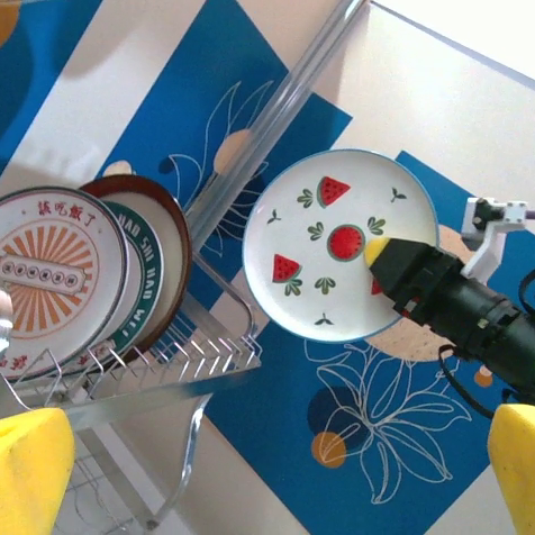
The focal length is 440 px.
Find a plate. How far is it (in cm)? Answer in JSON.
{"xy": [341, 198], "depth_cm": 47.2}
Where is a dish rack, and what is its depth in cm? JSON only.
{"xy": [108, 399], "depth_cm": 34.7}
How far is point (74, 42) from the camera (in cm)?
50.0
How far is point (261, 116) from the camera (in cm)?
83.3
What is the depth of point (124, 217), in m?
0.443
